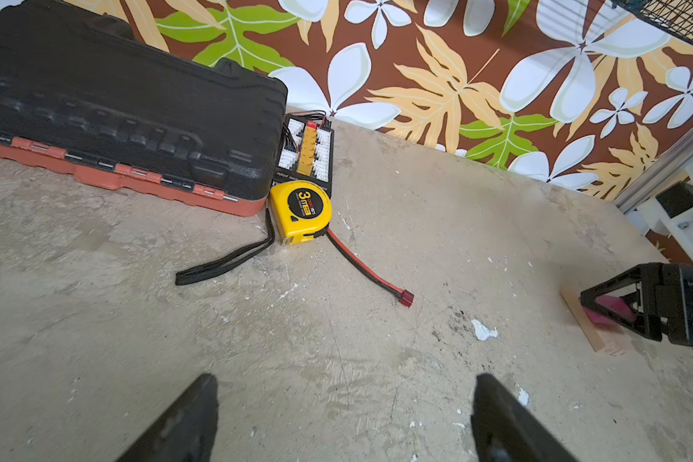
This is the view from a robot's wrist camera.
To get to the yellow tape measure near [300, 206] in this view, which way must the black plastic tool case near [40, 85] slide, left or right?
[A] left
[B] right
=> [B]
Considering only down and up in the image, which one backs the gripper off from the black plastic tool case near [40, 85]?
[A] down
[B] up
=> [A]
If the robot picked up the black plastic tool case near [40, 85], which way would it have to carry it in the image to reach the yellow tape measure near [300, 206], down or up?
[A] up
[B] down
=> [B]
